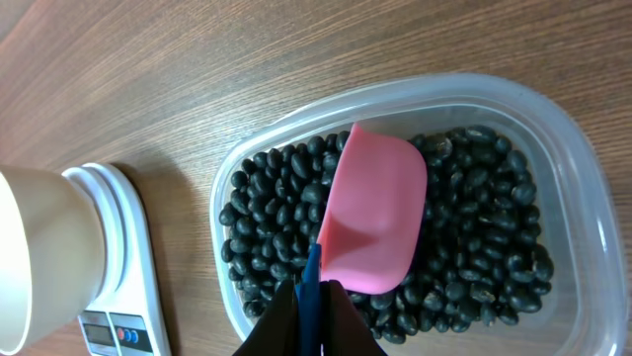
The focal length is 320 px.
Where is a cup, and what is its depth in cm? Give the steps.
Pixel: (51, 231)
Opposite edges: (52, 173), (52, 330)
Size in the image = 330 - 173 = 157 px
Actual size ≈ 13.4 cm
Depth = focal length × actual size / size in the image = 320 × 13.4 / 157 = 27.3 cm
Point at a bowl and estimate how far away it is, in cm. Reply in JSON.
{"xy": [427, 104], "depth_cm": 11.4}
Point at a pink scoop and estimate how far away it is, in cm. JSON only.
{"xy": [371, 223], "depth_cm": 12.4}
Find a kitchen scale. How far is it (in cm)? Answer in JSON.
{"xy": [121, 321], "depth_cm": 32.7}
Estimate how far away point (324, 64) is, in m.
0.212
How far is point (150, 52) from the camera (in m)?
0.308
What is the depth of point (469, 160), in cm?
13.7
